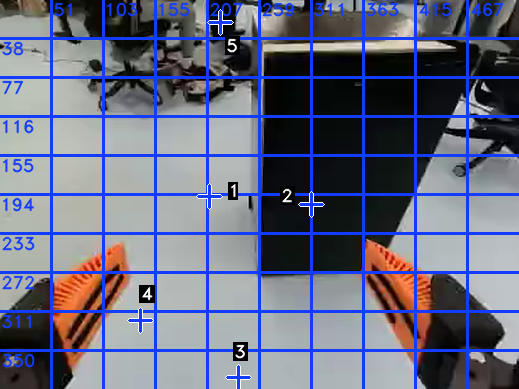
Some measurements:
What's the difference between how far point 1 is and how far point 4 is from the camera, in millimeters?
about 453 millimetres
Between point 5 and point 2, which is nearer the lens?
point 2
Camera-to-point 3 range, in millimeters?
about 887 millimetres
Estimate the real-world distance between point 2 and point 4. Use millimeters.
about 685 millimetres
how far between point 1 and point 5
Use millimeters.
about 2964 millimetres
